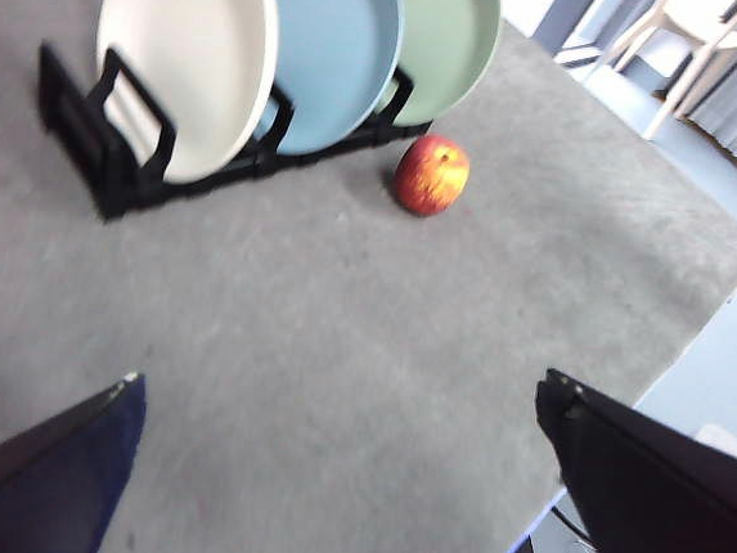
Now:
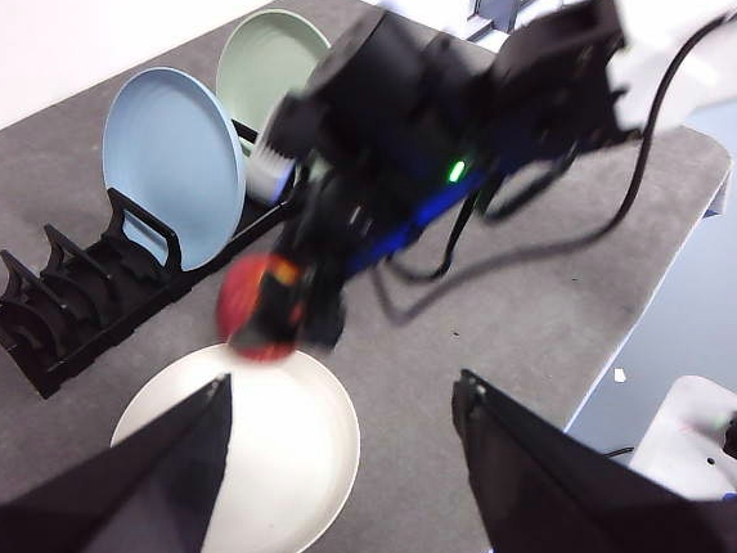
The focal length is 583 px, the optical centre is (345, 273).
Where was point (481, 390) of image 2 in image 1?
on the gripper
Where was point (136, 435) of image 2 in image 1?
on the gripper
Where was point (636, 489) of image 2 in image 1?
on the gripper
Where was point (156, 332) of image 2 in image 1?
[231, 202]
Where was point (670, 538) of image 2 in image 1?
on the gripper
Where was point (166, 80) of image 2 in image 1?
out of view
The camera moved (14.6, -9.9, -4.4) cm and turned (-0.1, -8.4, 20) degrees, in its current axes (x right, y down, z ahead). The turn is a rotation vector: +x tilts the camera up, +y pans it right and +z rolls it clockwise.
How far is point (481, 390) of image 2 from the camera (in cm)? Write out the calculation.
Match in image 1: it moves with the camera, so can't triangulate
Depth: about 11.8 cm
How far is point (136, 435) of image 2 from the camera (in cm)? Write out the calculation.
Match in image 1: it moves with the camera, so can't triangulate
Depth: about 10.1 cm
